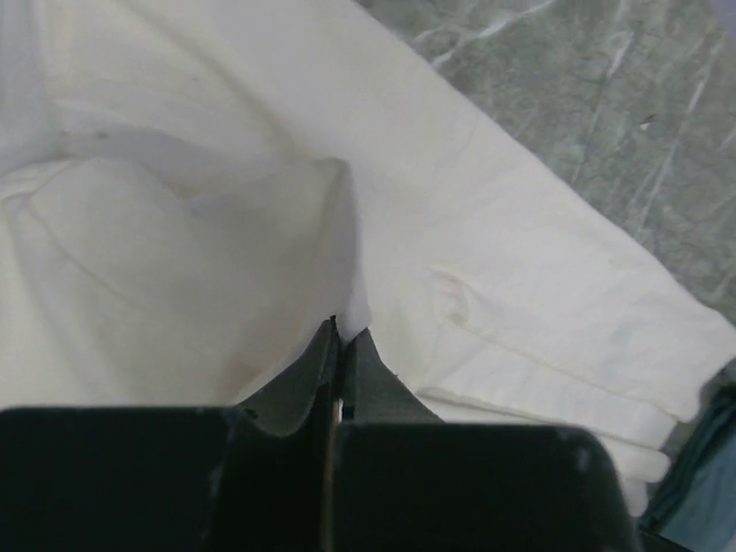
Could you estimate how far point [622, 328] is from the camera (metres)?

0.396m

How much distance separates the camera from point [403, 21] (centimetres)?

22.1cm

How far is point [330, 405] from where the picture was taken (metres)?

0.084m

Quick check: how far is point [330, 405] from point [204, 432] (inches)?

2.1in

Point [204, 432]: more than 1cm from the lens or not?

yes

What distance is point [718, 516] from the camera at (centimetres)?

55.2cm

